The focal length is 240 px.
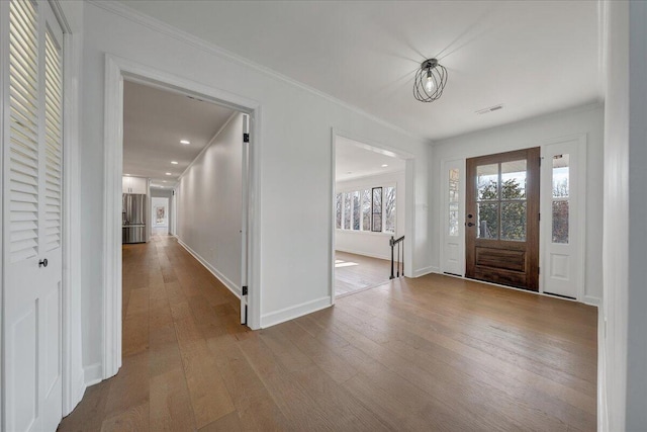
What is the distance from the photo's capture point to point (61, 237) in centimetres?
132

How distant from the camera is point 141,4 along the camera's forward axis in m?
1.64

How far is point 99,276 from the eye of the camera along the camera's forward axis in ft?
5.22

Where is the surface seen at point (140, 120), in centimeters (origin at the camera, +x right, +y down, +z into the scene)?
(-287, -148, 373)

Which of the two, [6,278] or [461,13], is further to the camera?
[461,13]

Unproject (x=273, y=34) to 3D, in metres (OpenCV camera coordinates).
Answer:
(-0.40, -1.45, 1.92)

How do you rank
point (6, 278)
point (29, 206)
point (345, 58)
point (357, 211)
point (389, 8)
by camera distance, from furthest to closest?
point (357, 211) > point (345, 58) > point (389, 8) > point (29, 206) > point (6, 278)

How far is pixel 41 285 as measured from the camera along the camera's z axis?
108cm

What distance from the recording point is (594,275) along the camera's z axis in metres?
3.06

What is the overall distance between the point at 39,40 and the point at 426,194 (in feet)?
15.8

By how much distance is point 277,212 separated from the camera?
8.22ft

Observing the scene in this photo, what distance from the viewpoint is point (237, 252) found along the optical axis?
11.0 feet

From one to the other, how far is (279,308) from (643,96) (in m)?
2.60

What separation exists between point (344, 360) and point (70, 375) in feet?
5.52

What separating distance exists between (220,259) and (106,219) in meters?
2.58

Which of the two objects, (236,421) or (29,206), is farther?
(236,421)

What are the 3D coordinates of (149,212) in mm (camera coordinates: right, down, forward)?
(-6589, -115, 9031)

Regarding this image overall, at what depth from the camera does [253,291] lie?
7.68 ft

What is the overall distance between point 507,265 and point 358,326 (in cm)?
288

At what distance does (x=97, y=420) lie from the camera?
1.30 m

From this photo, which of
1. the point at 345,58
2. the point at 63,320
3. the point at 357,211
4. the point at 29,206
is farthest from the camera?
the point at 357,211

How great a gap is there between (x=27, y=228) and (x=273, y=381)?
5.00ft

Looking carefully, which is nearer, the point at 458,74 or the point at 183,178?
the point at 458,74
